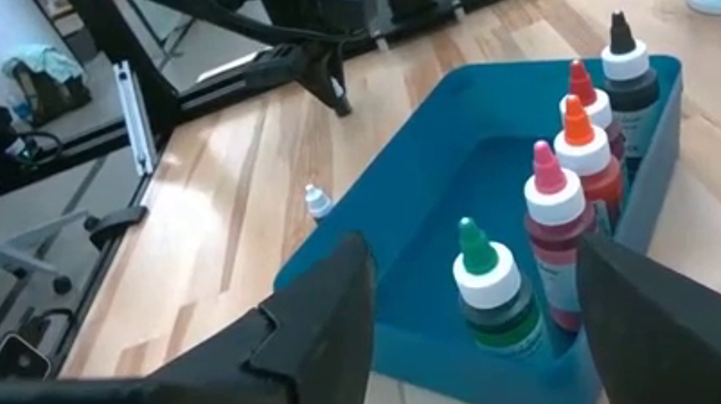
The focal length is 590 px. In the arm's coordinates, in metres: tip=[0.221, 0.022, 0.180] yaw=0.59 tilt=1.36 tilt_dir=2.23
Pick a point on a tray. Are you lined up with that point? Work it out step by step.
Tray: pixel (437, 187)
Spot straight below the gripper: below the image
Offset right in the image ≈ -0.059 m
Offset up in the image ≈ 0.296 m
Image right, in the arm's axes = (cos(yaw), sin(yaw)) = (cos(0.59), sin(0.59)) = (0.831, 0.556)
Image up, in the arm's axes = (-sin(yaw), cos(yaw)) = (-0.556, 0.831)
Move = offset right * image right + offset up * image up = -0.059 * (0.831, 0.556) + 0.296 * (-0.556, 0.831) = (-0.214, 0.213) m
New position = tip + move = (0.221, 0.022) + (-0.214, 0.213) = (0.007, 0.235) m
Length of the move = sqrt((-0.214)^2 + 0.213^2) = 0.302 m
Lined up (within 0.02 m)? 0.302 >= 0.02, so no
